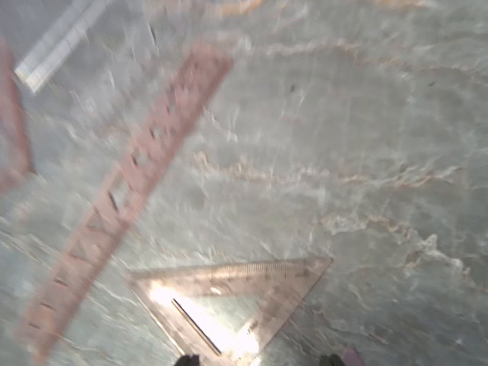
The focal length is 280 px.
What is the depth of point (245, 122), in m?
0.16
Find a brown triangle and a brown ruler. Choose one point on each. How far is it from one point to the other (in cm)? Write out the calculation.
Brown triangle: at (235, 292), depth ≈ 14.7 cm
Brown ruler: at (125, 199), depth ≈ 17.1 cm
Offset in the image plane ≈ 8.5 cm
Depth offset = 17.1 - 14.7 = 2.4 cm
Distance = sqrt(offset in the image plane^2 + depth offset^2) = sqrt(8.5^2 + 2.4^2) = 8.8 cm
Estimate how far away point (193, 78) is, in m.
0.17
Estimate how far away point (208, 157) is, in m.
0.16
